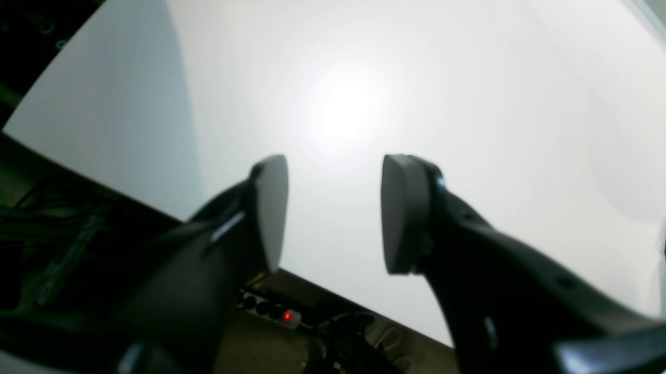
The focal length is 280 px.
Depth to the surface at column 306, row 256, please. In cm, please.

approximately 24.1 cm

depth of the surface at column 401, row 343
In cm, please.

approximately 99.6 cm

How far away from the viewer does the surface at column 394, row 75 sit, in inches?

approximately 11.6 in

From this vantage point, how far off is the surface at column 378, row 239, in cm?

approximately 25.8 cm

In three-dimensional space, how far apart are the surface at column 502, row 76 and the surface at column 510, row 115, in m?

approximately 0.049 m

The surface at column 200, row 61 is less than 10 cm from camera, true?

no

